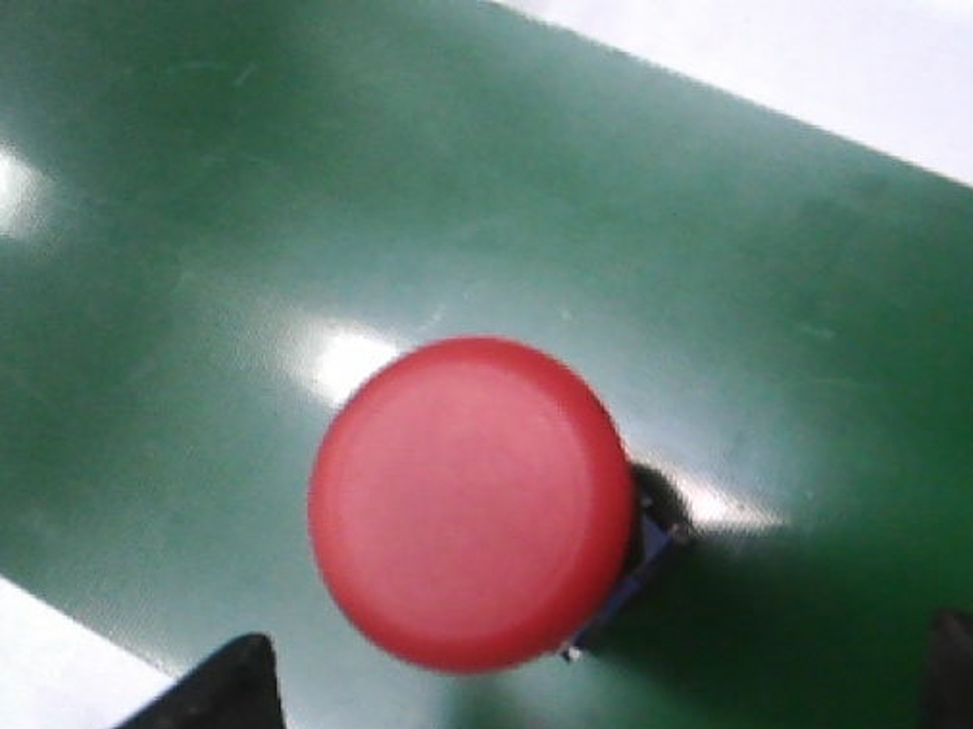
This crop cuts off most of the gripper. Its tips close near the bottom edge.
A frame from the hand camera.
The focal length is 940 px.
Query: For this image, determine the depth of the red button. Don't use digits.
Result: Nine centimetres.
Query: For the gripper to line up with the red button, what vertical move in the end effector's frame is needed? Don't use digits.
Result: Four centimetres up.
